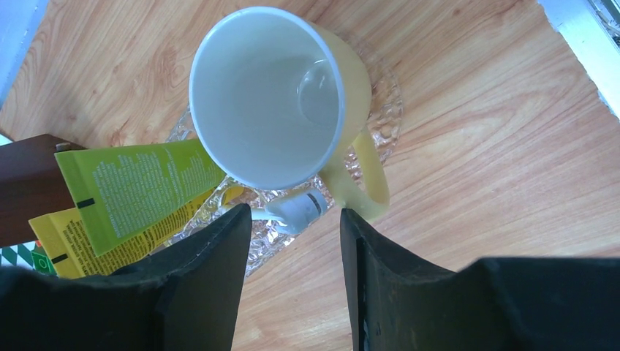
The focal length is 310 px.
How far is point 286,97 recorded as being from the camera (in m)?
0.224

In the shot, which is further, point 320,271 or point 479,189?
point 320,271

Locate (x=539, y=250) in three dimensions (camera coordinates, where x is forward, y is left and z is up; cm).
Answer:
(21.1, -15.8, -5.2)

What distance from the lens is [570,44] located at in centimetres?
17.6

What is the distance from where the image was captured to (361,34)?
21.6 cm

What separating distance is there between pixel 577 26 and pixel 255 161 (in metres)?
0.199

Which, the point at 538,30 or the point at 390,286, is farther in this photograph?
the point at 538,30

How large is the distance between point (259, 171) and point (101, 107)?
0.272 metres

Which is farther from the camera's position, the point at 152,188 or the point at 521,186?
the point at 521,186

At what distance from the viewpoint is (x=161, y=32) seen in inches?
10.97

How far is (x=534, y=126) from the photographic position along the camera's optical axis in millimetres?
193

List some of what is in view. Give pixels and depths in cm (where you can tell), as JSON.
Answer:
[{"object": "clear glass tray", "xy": [384, 110]}, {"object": "pale yellow mug", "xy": [266, 96], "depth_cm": 20.3}, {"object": "green tube", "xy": [135, 186], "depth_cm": 15.0}, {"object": "toothbrush", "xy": [296, 208], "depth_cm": 14.2}]

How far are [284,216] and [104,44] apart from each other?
0.294m

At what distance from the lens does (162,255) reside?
85mm

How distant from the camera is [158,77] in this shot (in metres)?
0.294

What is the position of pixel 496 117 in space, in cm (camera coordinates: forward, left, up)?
(19.9, -12.1, 3.6)

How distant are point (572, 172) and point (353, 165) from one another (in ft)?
0.447

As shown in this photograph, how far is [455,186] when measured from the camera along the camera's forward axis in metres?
0.220
